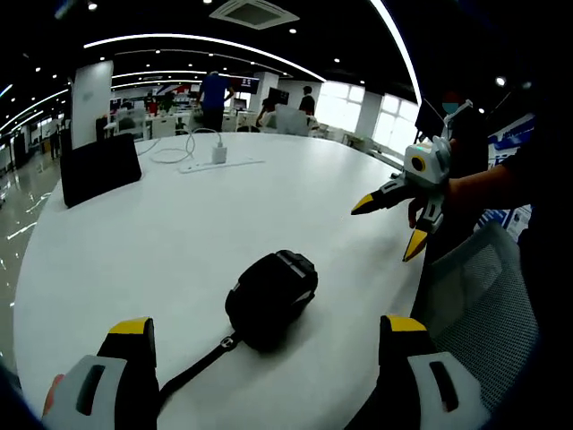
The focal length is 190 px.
Q1. Need the closer of the surface at x=207, y=270 and the surface at x=405, y=324 to the camera.
A1. The surface at x=405, y=324.

Q2. whats closer to the camera the surface at x=247, y=251 or the surface at x=124, y=305
A2. The surface at x=124, y=305.

Q3. Judge whether the surface at x=329, y=260 lies more than 70cm away from the camera.
A3. No.

Q4. What is the true 3D distance from the surface at x=247, y=251 to the surface at x=124, y=305? Round it.
A4. Roughly 19cm.

Q5. Of the surface at x=323, y=170 and the surface at x=178, y=82, is the latter farther from the camera?
A5. Yes.

